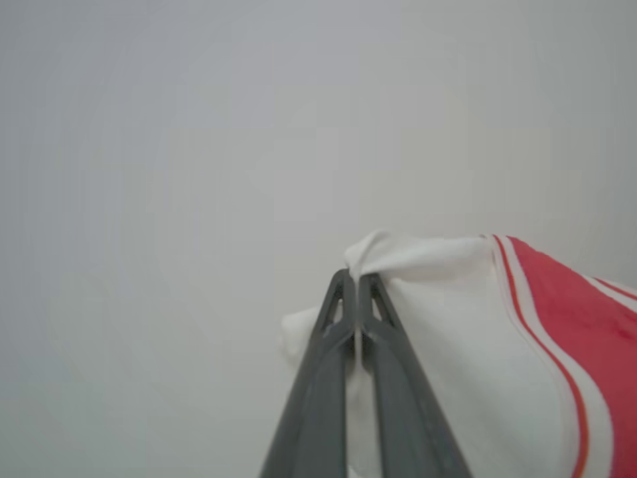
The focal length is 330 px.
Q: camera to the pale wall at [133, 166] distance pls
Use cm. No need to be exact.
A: 33 centimeters
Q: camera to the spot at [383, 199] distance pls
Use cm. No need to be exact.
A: 34 centimeters
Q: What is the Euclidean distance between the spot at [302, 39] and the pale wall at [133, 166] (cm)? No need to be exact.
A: 21 centimeters
